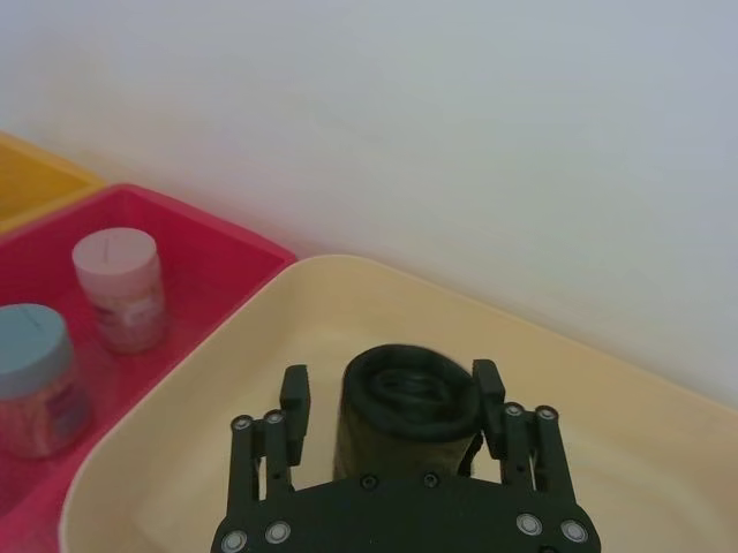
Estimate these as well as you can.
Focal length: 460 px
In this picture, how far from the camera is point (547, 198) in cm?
26.8 cm

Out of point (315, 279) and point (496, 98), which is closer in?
point (496, 98)

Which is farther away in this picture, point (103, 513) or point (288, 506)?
point (103, 513)

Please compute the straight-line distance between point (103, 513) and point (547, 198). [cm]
27.6 cm

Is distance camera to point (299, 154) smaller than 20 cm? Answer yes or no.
no

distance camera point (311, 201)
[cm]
33.8 cm

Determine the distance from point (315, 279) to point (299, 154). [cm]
8.8 cm

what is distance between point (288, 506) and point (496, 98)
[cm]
22.6 cm

